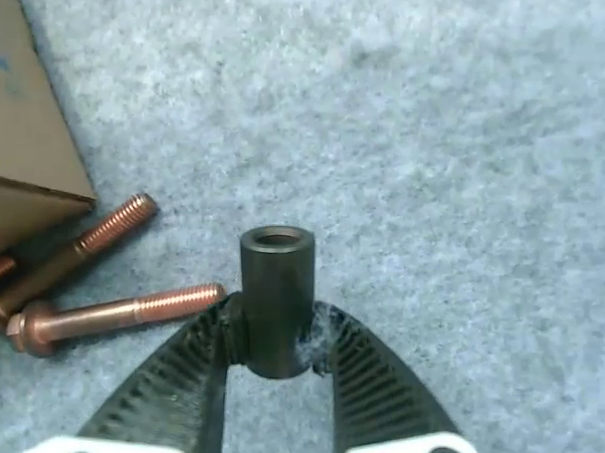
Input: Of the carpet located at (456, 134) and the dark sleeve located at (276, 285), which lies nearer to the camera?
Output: Looks like the dark sleeve.
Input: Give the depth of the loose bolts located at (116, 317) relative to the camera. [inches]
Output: Estimated at 6.2 in.
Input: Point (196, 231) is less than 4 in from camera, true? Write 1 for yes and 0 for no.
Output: 0
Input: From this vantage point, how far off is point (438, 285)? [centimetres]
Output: Roughly 14.8 cm.
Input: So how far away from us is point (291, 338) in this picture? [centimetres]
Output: It's 10.9 cm away.
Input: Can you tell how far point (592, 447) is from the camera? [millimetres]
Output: I'd say 138 mm.
